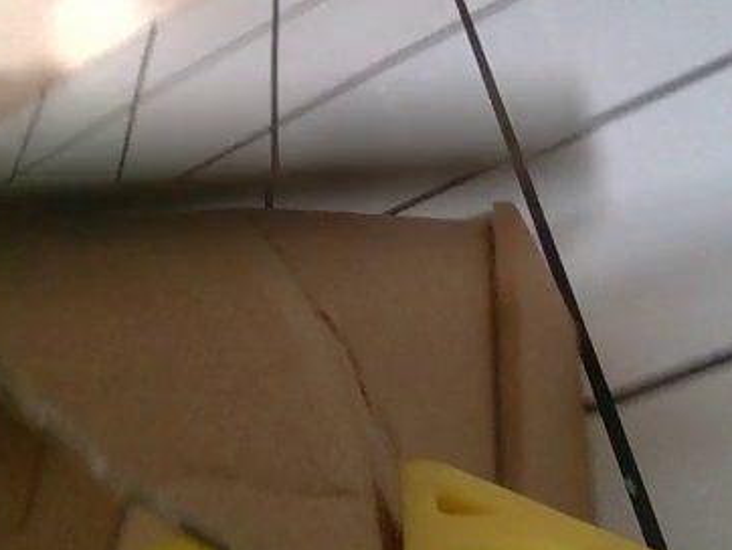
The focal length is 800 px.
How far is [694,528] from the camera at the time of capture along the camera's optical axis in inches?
6.70

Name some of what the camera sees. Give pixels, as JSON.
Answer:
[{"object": "box", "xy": [227, 354]}]

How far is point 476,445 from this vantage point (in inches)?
7.28

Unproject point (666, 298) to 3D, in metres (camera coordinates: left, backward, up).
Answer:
(-0.078, -0.207, -0.006)

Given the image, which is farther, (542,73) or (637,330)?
(542,73)

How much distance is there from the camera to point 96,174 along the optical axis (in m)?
0.432

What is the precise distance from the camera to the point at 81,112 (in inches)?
19.76

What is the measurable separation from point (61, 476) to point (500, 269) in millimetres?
140

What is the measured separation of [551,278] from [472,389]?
0.162ft

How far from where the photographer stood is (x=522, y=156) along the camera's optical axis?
268 millimetres

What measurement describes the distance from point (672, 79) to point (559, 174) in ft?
0.160

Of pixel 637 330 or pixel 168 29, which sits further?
pixel 168 29

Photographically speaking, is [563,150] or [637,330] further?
[563,150]

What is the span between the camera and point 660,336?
201mm

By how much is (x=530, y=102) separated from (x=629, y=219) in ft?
0.241

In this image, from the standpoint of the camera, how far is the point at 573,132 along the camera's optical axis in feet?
0.860

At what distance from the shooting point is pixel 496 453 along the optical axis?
0.188m

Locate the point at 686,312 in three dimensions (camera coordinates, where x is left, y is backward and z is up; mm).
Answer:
(-81, -201, -9)
